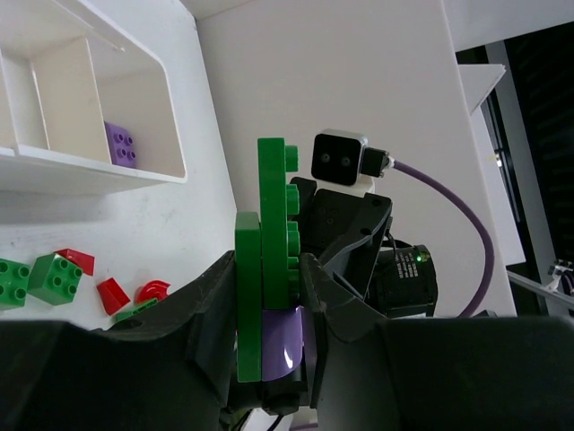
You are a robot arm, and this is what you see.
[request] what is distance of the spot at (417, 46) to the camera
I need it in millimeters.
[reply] Approximately 754 mm.
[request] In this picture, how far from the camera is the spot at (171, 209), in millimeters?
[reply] I'd estimate 520 mm.
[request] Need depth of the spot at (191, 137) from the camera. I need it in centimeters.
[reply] Maybe 64.8 cm.
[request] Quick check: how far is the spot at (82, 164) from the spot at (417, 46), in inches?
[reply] approx 29.4 in
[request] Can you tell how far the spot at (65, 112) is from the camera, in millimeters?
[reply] Approximately 313 mm.
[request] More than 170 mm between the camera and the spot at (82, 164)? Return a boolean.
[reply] true
